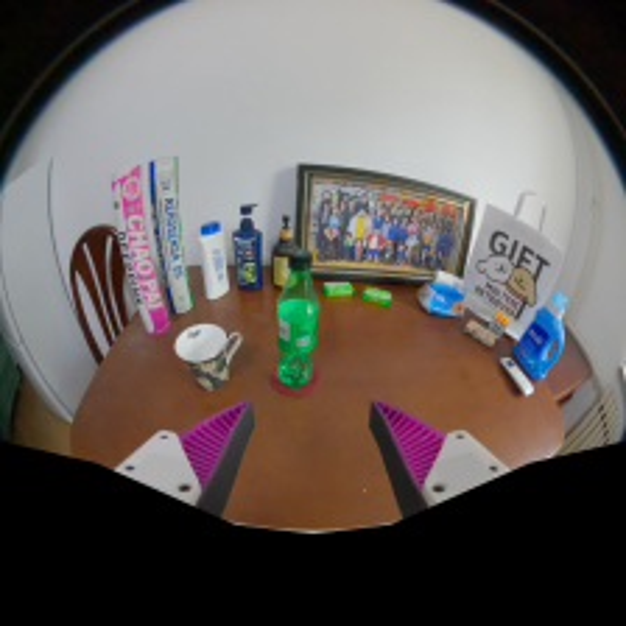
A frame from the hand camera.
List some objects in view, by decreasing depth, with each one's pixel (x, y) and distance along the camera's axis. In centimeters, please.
framed group photo: [356, 224]; 70.2 cm
small green box: [331, 289]; 69.1 cm
small green box: [378, 294]; 68.7 cm
blue wipes package: [437, 297]; 64.3 cm
blue pump bottle: [247, 241]; 59.7 cm
white bottle: [213, 261]; 58.7 cm
white mug: [208, 350]; 42.1 cm
pink cylindrical tube: [132, 230]; 35.3 cm
green plastic bottle: [297, 306]; 32.5 cm

